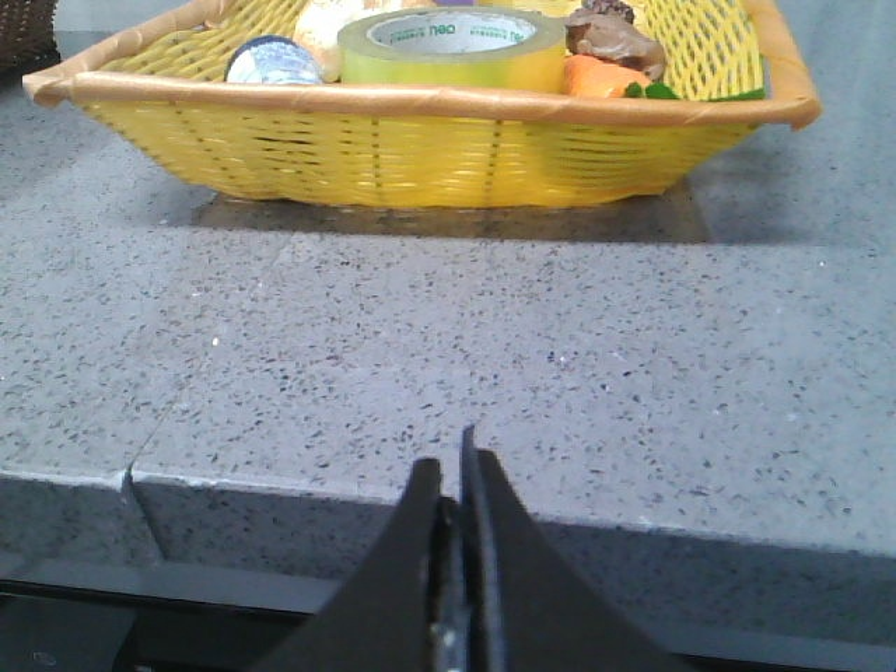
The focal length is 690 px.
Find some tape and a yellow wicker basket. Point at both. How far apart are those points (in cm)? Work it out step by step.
Tape: pixel (496, 59), depth ≈ 29.9 cm
Yellow wicker basket: pixel (328, 143), depth ≈ 27.0 cm
Gap in the image plane ≈ 8.1 cm
Depth gap = 29.9 − 27.0 = 2.9 cm
Straight-line distance = √(gap in the image plane² + depth gap²) = √(8.1² + 2.9²) = 8.6 cm
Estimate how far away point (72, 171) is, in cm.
35.7
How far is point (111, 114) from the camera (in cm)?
27.6
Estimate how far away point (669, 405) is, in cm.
20.2
